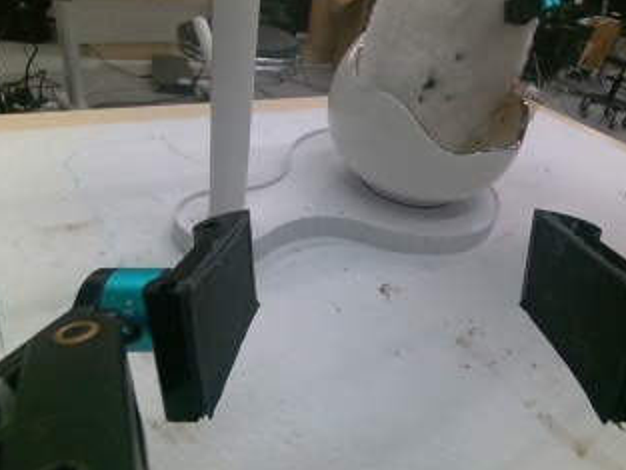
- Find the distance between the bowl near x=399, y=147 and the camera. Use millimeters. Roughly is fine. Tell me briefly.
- Estimated at 255 mm.
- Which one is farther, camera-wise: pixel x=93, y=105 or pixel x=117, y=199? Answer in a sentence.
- Pixel x=93, y=105 is the more distant one.
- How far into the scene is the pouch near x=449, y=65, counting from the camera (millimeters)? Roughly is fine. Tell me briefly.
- Around 244 mm.
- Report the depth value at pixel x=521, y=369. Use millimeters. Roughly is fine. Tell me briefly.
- Depth: 214 mm.
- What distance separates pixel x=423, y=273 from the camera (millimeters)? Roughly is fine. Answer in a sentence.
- Its depth is about 266 mm.
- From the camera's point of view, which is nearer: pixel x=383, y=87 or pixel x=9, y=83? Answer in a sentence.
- That would be pixel x=383, y=87.
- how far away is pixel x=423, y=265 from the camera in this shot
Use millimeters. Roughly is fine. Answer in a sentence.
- The depth is 273 mm.
